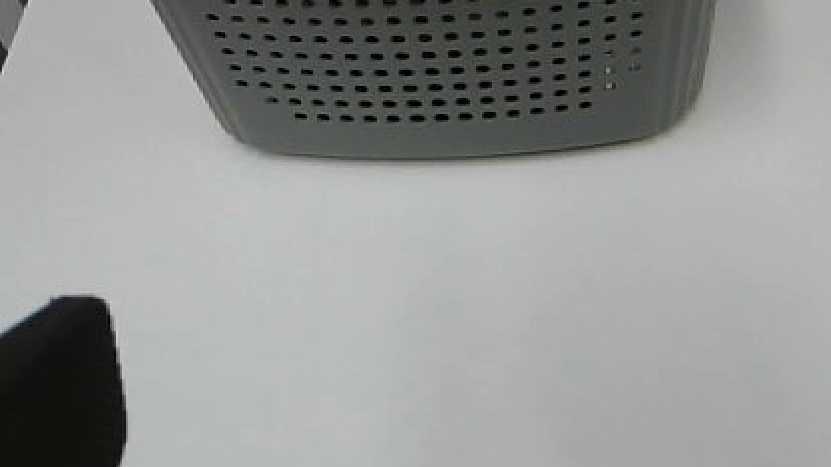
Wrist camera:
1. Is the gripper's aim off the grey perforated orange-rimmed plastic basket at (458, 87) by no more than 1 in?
no
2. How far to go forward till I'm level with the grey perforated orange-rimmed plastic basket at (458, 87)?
28.2 cm
